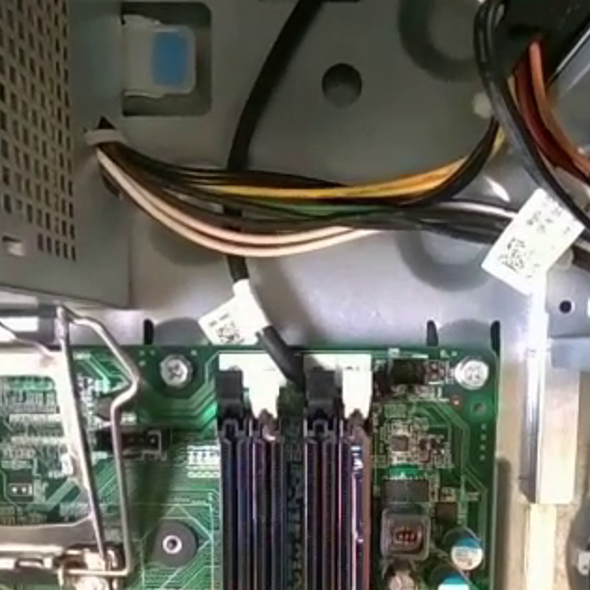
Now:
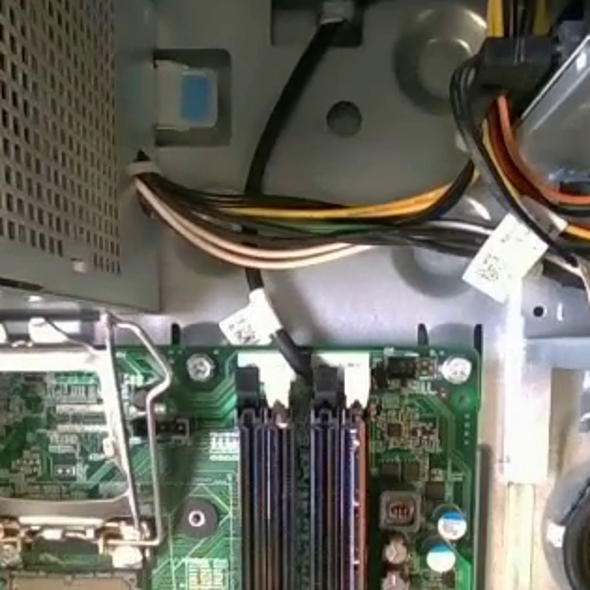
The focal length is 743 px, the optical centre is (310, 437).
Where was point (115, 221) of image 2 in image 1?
[68, 198]
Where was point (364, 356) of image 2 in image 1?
[365, 358]
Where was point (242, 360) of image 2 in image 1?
[224, 362]
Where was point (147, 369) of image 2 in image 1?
[114, 373]
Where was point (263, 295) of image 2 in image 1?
[248, 287]
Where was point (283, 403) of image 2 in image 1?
[271, 412]
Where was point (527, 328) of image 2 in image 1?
[552, 326]
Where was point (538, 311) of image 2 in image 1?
[565, 307]
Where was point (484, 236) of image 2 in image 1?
[505, 220]
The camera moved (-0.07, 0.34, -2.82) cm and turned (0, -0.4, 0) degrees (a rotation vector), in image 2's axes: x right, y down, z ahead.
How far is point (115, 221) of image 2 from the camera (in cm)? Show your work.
In image 1: (68, 198)
Lens distortion: small
Corrected for the turn = (68, 198) rotated by (0, 0.4, 0) degrees = (74, 199)
Parallax in x = 74 - 115 = -41 px
Pixels from centre = 74 - 310 = -236 px
Depth = (focal length × move right - pixels from centre × move ahead) / parallax = (743 × (-0.07) - (-236) × (-2.82)) / (-41) = (-52.01 - 665.52) / (-41) = -717.53 / (-41) = 17.5 cm
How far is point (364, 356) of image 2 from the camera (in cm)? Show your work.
In image 1: (365, 358)
Lens distortion: small
Corrected for the turn = (365, 358) rotated by (0, 0.4, 0) degrees = (370, 358)
Parallax in x = 370 - 364 = 6 px, too small to triangulate
Depth by eye ≈ 20.2 cm
